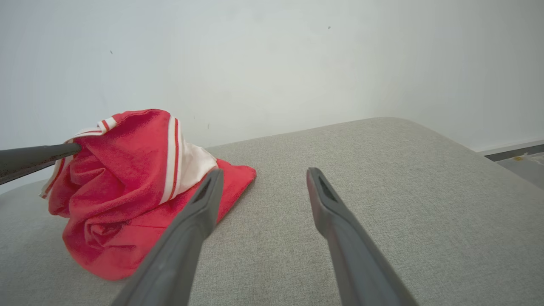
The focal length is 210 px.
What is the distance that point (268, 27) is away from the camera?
53.4cm

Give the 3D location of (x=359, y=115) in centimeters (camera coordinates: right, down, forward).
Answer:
(27.3, -17.1, 66.1)

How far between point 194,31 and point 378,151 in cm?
52.7

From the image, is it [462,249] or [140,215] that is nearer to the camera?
[462,249]

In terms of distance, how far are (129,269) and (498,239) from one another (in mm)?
361

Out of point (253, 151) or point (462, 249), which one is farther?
point (253, 151)

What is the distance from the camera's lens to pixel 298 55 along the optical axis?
57.1 cm

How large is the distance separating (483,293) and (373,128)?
0.332 m

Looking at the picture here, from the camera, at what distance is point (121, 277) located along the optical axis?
0.671 ft

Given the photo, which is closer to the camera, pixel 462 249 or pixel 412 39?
pixel 462 249

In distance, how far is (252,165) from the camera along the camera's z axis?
1.171 feet

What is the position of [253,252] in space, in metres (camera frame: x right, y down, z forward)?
(-0.020, 0.087, 0.217)

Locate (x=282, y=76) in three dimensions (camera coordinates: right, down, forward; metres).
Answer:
(0.028, -0.264, 0.593)

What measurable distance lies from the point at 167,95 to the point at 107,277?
525 millimetres

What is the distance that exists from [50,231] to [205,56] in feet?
1.629

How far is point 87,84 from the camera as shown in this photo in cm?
56.6

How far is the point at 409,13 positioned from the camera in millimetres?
534

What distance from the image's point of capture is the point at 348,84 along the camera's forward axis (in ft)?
2.018

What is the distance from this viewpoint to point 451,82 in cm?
62.6

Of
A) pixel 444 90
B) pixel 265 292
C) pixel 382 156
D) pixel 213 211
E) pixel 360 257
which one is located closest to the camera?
pixel 360 257

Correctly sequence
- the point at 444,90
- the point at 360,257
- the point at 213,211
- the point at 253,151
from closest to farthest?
the point at 360,257
the point at 213,211
the point at 253,151
the point at 444,90

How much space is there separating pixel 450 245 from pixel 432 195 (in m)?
0.072

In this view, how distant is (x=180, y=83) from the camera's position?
22.97 inches
